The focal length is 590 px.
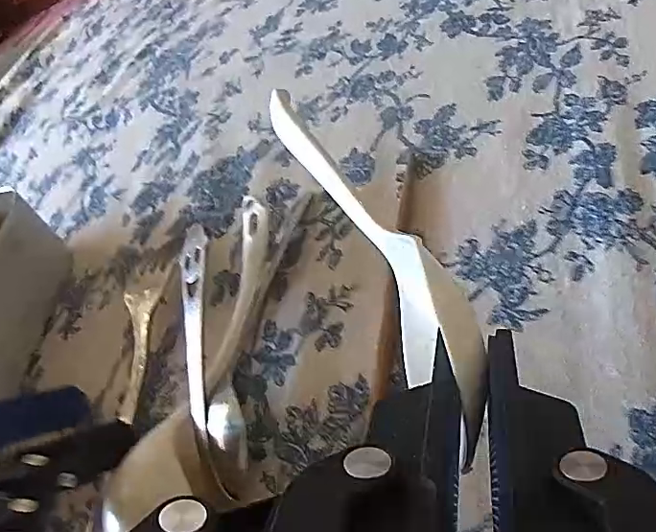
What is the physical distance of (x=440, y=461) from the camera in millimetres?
85

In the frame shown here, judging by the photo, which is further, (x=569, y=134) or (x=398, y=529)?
(x=569, y=134)

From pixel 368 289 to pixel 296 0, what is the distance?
0.295 m

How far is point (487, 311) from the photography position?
194 mm

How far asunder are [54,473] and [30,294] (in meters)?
0.149

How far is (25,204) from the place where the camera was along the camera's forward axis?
0.305m

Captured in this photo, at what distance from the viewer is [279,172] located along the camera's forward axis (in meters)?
0.292

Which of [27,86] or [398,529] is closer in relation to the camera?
[398,529]

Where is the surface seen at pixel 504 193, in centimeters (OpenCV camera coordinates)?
(6.8, -2.8, 22.1)

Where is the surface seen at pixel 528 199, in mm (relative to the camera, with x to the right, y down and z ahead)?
(76, -25, 213)

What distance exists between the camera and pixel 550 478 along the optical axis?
0.078m

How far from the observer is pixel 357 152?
0.275 meters

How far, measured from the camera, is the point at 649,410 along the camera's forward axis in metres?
0.148

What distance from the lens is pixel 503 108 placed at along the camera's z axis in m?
0.249

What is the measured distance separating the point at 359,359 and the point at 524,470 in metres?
0.127

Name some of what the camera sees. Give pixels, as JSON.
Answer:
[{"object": "white spoon", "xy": [382, 242]}]

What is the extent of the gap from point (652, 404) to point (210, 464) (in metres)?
0.144

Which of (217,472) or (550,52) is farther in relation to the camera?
(550,52)
